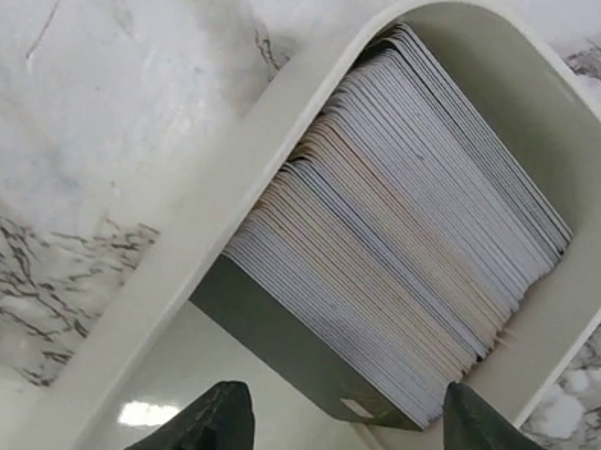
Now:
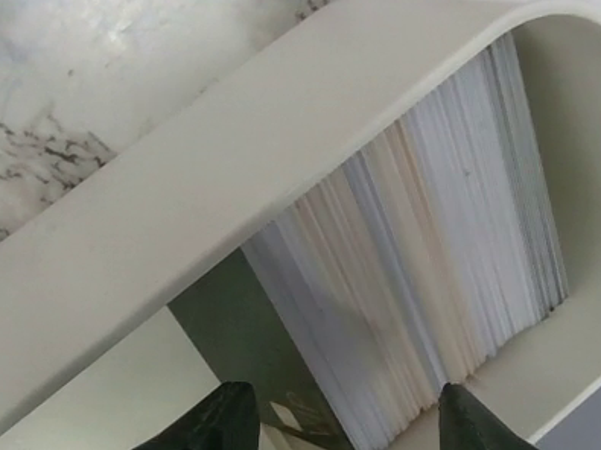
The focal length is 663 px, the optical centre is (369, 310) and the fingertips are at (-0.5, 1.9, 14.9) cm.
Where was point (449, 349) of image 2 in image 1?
[469, 313]
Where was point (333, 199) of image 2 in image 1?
[304, 209]
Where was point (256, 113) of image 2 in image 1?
[234, 166]
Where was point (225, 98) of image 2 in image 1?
[223, 163]
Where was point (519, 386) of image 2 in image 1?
[544, 334]
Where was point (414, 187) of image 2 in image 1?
[374, 181]
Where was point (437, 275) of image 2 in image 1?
[429, 251]
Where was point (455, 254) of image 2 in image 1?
[439, 228]
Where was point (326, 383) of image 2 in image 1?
[366, 370]
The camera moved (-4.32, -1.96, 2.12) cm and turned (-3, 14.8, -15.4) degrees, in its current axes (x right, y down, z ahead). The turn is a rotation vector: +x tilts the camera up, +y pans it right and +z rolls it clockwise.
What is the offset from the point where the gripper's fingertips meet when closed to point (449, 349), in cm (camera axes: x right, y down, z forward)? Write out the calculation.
Match in image 1: (469, 313)
Lens distortion: small
With the camera's turn undone = (469, 313) rotated by (3, -14.8, 15.4) degrees = (299, 282)
Disparity in x = 299 − 449 = -150 px
Pixels from centre = 299 − 369 = -70 px
Depth = (focal length × move right − pixels from centre × move ahead) ÷ disparity = (663 × (-4.32) − (-70) × 2.12) ÷ (-150) = (-2864.16 − (-148.4)) ÷ (-150) = -2715.76 ÷ (-150) = 18.1 cm
Right of the camera = (x − centre x) × depth ÷ focal length = (449 − 369) × 18.1 ÷ 663 = 2.2 cm
Down from the camera = (y − centre y) × depth ÷ focal length = (349 − 310) × 18.1 ÷ 663 = 1.1 cm
Offset = (right, down, depth) − fingertips = (2.2, 1.1, 18.1) − (-0.5, 1.9, 14.9) = (2.7, -0.8, 3.2) cm
Would closing now pinch that exact spot? no
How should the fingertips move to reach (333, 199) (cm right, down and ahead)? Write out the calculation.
Match in image 1: (304, 209)
Lens distortion: small
With the camera's turn undone = (304, 209) rotated by (3, -14.8, 15.4) degrees = (160, 128)
Disparity in x = 160 − 333 = -173 px
Pixels from centre = 160 − 369 = -209 px
Depth = (focal length × move right − pixels from centre × move ahead) ÷ disparity = (663 × (-4.32) − (-209) × 2.12) ÷ (-173) = (-2864.16 − (-443.08)) ÷ (-173) = -2421.08 ÷ (-173) = 14.0 cm
Right of the camera = (x − centre x) × depth ÷ focal length = (333 − 369) × 14.0 ÷ 663 = -0.8 cm
Down from the camera = (y − centre y) × depth ÷ focal length = (199 − 310) × 14.0 ÷ 663 = -2.3 cm
Offset = (right, down, depth) − fingertips = (-0.8, -2.3, 14.0) − (-0.5, 1.9, 14.9) = (-0.3, -4.2, -0.9) cm
Would closing now pinch that exact spot? no
